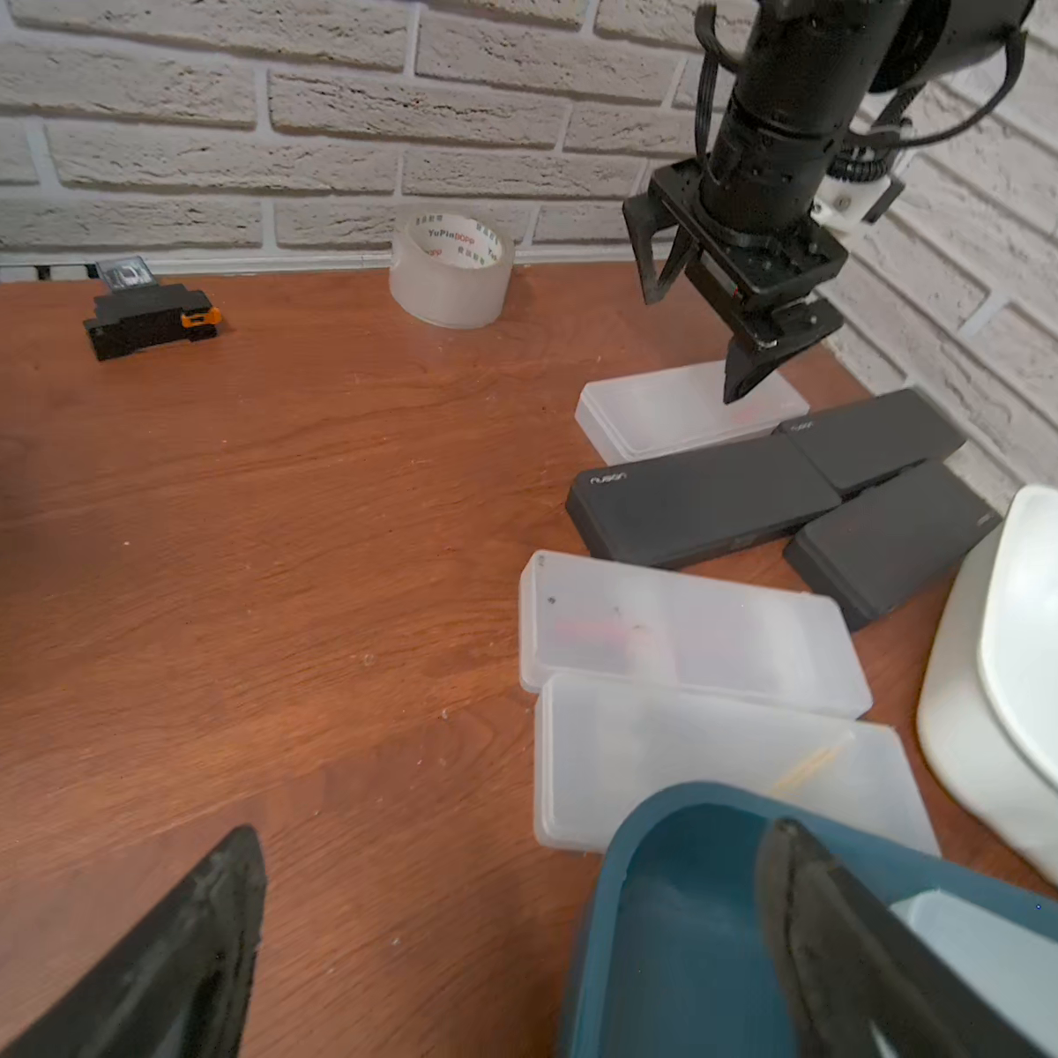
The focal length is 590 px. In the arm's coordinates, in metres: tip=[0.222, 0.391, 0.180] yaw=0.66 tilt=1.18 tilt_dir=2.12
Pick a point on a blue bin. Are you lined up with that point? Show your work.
Blue bin: at (674, 989)
Where the gripper would land if lowered straight down: (396, 970)
Error right in the image ≈ 0.111 m
Error up in the image ≈ -0.002 m
Image right, in the arm's axes = (cos(yaw), sin(yaw)) = (cos(0.66), sin(0.66)) = (0.790, 0.613)
Image up, in the arm's axes = (-sin(yaw), cos(yaw)) = (-0.613, 0.790)
Move = error right * image right + error up * image up = 0.111 * (0.790, 0.613) + (-0.002) * (-0.613, 0.790) = (0.089, 0.066) m
New position = tip + move = (0.222, 0.391) + (0.089, 0.066) = (0.311, 0.457) m
Length of the move = sqrt(0.089^2 + 0.066^2) = 0.111 m
Lined up (within 0.02 m)? 0.111 >= 0.02, so no
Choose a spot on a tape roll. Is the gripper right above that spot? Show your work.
Tape roll: at (456, 299)
Where the gripper would land if lowered straight down: (396, 970)
Error right in the image ≈ -0.013 m (as if seen from straight overhead; perspective puts the point's pixel right of the landing spot)
Error up in the image ≈ 0.394 m
Image right, in the arm's axes = (cos(yaw), sin(yaw)) = (cos(0.66), sin(0.66)) = (0.790, 0.613)
Image up, in the arm's axes = (-sin(yaw), cos(yaw)) = (-0.613, 0.790)
Move = error right * image right + error up * image up = -0.013 * (0.790, 0.613) + 0.394 * (-0.613, 0.790) = (-0.252, 0.303) m
New position = tip + move = (0.222, 0.391) + (-0.252, 0.303) = (-0.030, 0.694) m
Length of the move = sqrt((-0.252)^2 + 0.303^2) = 0.394 m
Lined up (within 0.02 m)? 0.394 >= 0.02, so no
